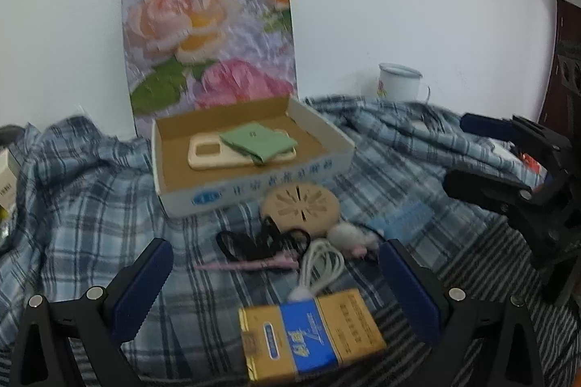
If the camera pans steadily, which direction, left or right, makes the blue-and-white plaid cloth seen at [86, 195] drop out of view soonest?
right
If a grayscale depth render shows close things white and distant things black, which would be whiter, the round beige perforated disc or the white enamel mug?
the round beige perforated disc
